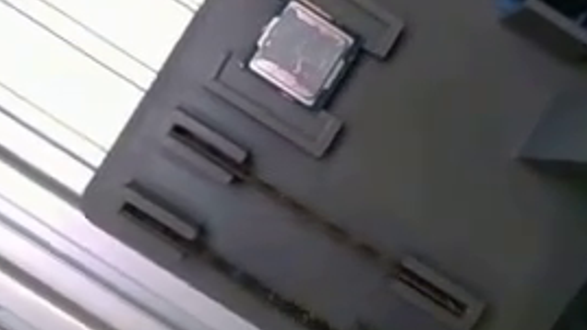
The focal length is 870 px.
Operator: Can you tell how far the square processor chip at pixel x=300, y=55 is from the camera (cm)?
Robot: 34.2 cm
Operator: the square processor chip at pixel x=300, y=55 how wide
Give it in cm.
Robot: 3.5 cm
